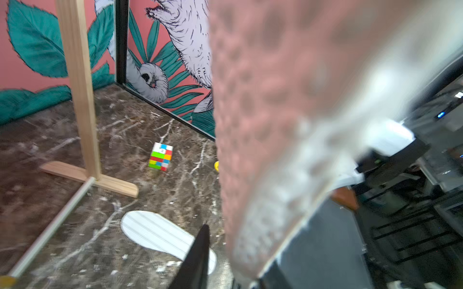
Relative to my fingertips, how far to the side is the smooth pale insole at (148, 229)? 0.198 meters left
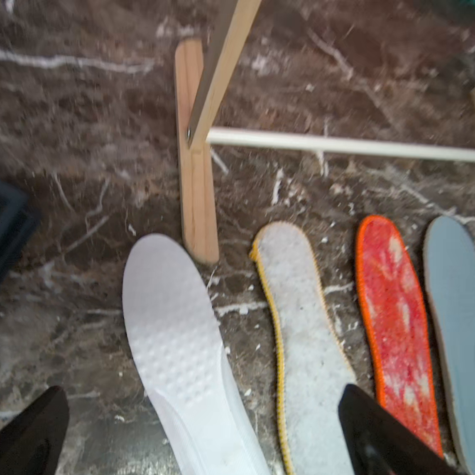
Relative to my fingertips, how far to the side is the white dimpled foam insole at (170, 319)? 0.025 meters left
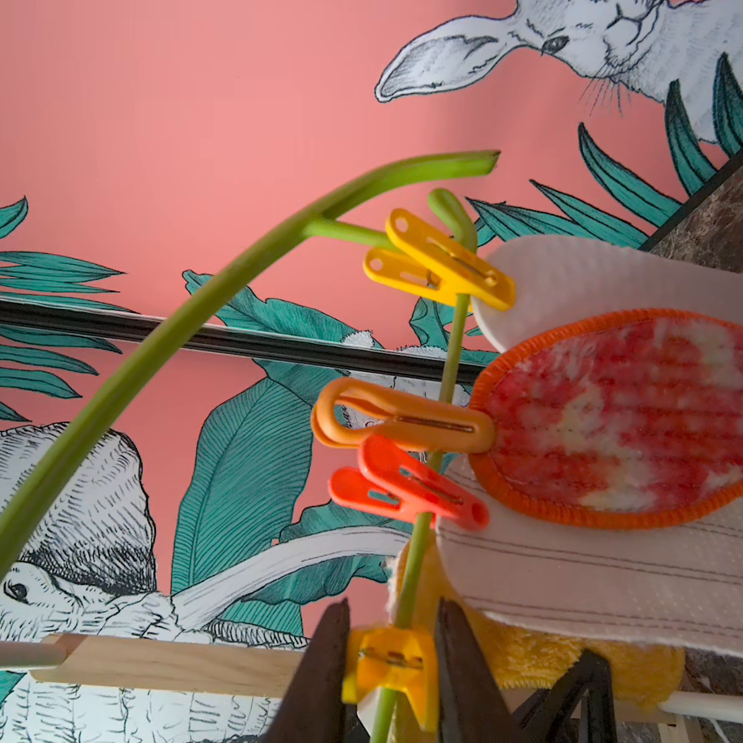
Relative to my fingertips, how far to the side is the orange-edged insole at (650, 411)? 0.097 meters right
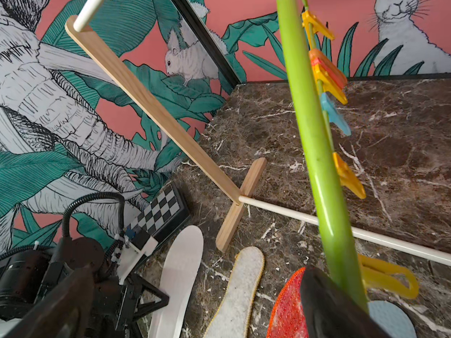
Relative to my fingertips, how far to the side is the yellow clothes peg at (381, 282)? 0.094 meters right
